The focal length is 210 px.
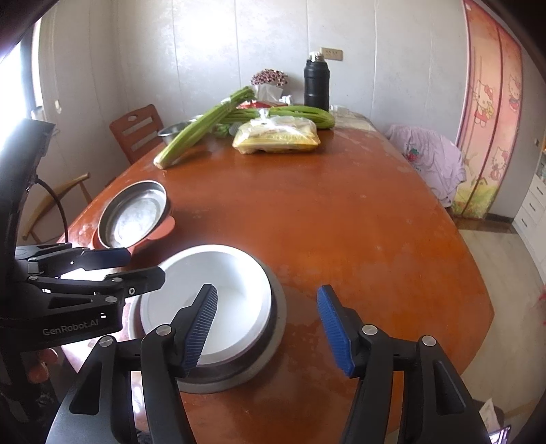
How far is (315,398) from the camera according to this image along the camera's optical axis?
0.136m

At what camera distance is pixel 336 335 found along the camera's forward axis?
8.3 cm

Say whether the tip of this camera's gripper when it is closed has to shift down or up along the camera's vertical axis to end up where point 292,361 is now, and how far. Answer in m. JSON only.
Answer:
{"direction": "down", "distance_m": 0.078}

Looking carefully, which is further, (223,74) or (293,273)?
(223,74)

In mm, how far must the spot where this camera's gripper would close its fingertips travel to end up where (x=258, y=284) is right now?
34

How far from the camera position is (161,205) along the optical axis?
11.86 inches

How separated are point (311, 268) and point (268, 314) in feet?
0.373

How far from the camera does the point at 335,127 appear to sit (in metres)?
0.673

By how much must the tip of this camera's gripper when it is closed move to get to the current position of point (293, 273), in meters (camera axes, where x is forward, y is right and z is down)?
(0.108, 0.027, 0.009)

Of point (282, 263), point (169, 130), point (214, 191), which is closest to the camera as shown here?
point (282, 263)

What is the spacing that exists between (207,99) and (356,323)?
1.359 metres

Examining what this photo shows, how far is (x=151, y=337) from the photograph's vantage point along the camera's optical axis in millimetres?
67

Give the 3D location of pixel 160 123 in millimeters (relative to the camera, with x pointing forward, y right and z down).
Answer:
(1147, -734, -748)

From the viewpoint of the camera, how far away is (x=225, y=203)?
346 millimetres

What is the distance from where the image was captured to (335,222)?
11.77 inches

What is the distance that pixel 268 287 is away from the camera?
156 millimetres

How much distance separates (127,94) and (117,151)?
16.99 inches

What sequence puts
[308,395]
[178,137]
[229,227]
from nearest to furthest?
[308,395]
[229,227]
[178,137]

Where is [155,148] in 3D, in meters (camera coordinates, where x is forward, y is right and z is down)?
(0.644, -0.416, -0.312)

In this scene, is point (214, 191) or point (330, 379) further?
point (214, 191)

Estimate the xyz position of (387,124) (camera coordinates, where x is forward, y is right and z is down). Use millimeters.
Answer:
(1028, 734, -674)

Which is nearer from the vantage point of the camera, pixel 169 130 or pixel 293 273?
pixel 293 273

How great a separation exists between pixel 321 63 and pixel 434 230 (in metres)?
0.683

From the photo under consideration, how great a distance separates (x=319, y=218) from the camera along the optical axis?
12.07 inches

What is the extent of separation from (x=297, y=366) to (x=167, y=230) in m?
0.220

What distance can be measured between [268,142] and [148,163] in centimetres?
36.5

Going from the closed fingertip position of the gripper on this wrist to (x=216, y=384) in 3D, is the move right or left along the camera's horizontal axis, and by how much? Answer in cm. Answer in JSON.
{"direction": "left", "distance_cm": 3.8}
